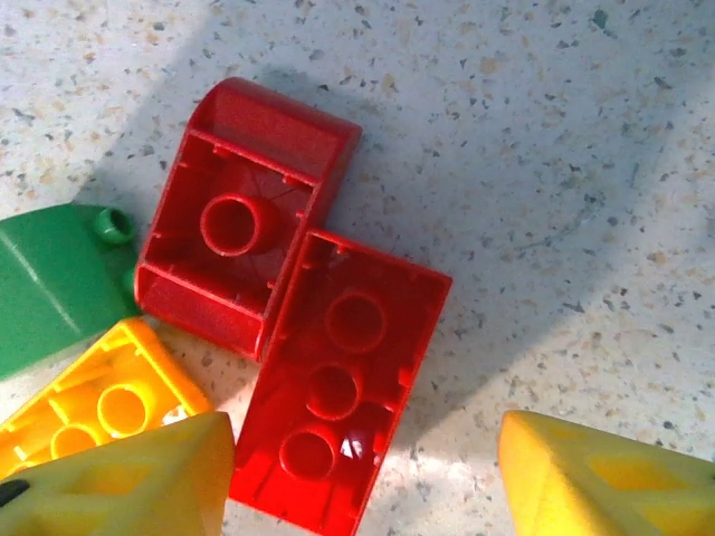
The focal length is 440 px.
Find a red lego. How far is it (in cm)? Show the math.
Pixel: (361, 309)
Opposite edges: (264, 360), (401, 412)
Size in the image = √((401 - 264)² + (412 - 360)²) = 147 px
Physical size ≈ 3.1 cm
Depth = focal length × physical size / size in the image = 440 × 3.1 / 147 = 9.3 cm
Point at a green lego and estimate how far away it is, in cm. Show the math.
Pixel: (68, 257)
Opposite edges: (70, 204), (70, 345)
Size in the image = 345 - 204 = 141 px
Physical size ≈ 3.3 cm
Depth = focal length × physical size / size in the image = 440 × 3.3 / 141 = 10.3 cm
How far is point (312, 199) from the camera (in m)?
0.089
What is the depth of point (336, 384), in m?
0.096
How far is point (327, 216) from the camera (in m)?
0.109
